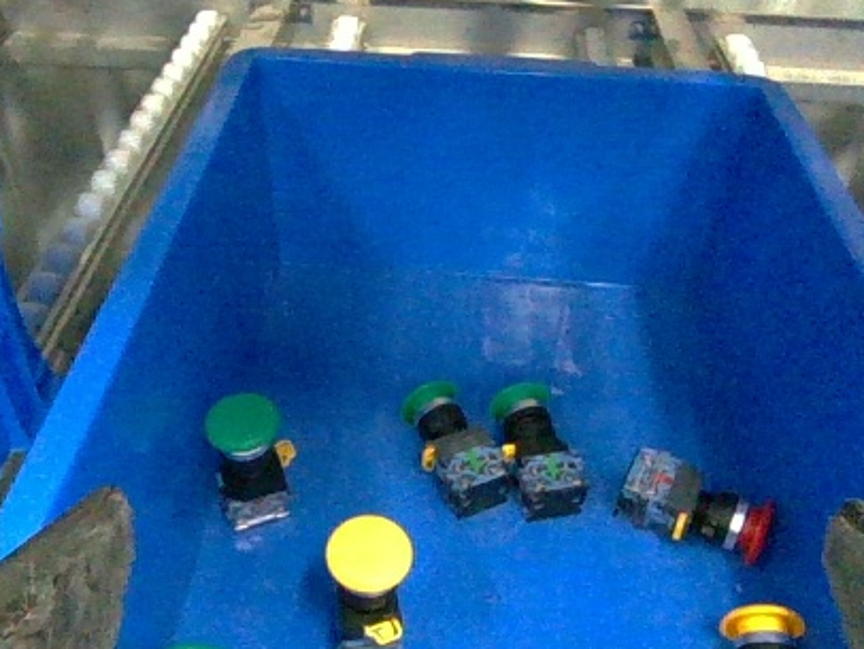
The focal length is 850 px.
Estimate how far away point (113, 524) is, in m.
0.095
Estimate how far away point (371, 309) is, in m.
0.640
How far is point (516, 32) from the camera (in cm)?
96.0
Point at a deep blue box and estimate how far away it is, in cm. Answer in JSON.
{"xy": [641, 241], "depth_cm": 63.9}
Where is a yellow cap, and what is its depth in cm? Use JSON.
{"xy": [367, 550], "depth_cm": 39.2}
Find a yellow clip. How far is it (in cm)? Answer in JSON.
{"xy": [386, 630], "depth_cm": 40.6}
